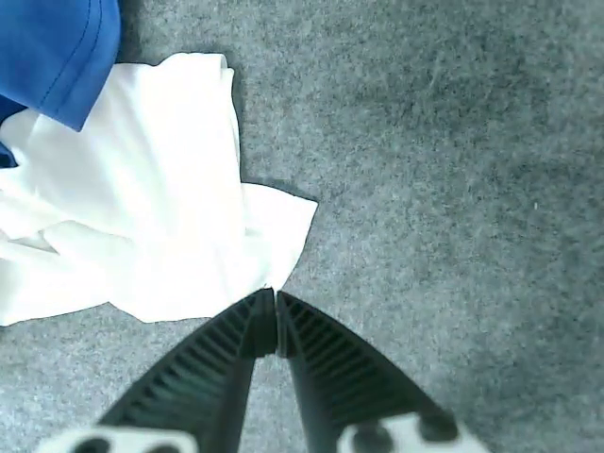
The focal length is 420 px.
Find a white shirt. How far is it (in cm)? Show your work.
Location: (142, 226)
Opposite edges: (154, 66), (159, 320)
Apparent size = sqrt((159 - 154)^2 + (320 - 66)^2) = 254 px
Physical size: about 13.3 cm
Depth = focal length * physical size / apparent size = 420 * 13.3 / 254 = 22.0 cm
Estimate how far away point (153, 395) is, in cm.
8.6
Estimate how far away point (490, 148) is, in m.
0.213
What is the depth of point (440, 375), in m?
0.239
